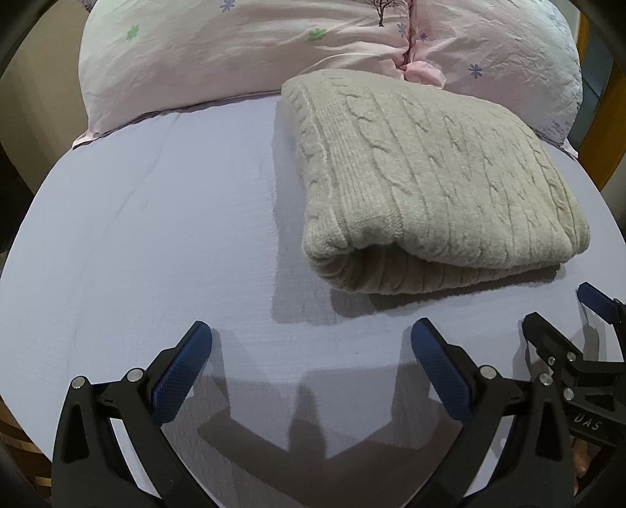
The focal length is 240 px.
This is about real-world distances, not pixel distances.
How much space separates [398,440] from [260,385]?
7.4 centimetres

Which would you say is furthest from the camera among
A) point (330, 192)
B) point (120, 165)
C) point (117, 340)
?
point (120, 165)

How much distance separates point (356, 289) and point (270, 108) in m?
0.24

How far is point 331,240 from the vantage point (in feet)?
0.24

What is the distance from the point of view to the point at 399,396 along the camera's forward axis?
9.7 cm

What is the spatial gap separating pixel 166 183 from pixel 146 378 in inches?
6.59

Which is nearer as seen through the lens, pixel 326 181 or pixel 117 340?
pixel 326 181

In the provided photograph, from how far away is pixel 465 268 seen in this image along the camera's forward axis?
0.364 feet

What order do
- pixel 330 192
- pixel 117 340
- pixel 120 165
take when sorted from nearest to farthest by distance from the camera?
pixel 330 192, pixel 117 340, pixel 120 165

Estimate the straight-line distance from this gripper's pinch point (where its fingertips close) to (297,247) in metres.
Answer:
0.04

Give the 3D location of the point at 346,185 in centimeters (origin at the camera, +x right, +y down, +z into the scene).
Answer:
(1.2, -2.4, 8.0)

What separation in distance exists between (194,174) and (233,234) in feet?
0.27

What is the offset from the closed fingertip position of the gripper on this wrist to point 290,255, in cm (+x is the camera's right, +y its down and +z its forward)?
(-1.2, -3.5, 0.6)

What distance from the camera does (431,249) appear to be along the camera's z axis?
0.277 feet

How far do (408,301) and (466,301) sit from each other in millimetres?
40

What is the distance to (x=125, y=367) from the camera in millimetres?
97

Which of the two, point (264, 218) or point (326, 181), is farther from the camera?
point (264, 218)

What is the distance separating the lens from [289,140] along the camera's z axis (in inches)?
7.68

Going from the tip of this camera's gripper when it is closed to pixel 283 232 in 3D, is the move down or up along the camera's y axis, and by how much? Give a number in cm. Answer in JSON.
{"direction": "up", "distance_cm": 4.9}

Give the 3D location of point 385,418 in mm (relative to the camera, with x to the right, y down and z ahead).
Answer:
(35, 77, 92)

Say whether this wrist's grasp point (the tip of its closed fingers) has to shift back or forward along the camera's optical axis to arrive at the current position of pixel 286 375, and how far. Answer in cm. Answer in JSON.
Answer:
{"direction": "back", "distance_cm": 2.7}

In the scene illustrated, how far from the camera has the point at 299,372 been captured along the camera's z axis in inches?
4.12

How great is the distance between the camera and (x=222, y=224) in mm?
148

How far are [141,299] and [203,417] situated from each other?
79mm

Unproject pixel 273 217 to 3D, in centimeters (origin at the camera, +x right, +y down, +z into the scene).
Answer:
(-2.4, -2.5, 15.0)

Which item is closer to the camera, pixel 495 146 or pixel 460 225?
pixel 460 225

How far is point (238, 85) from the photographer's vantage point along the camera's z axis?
0.773 ft
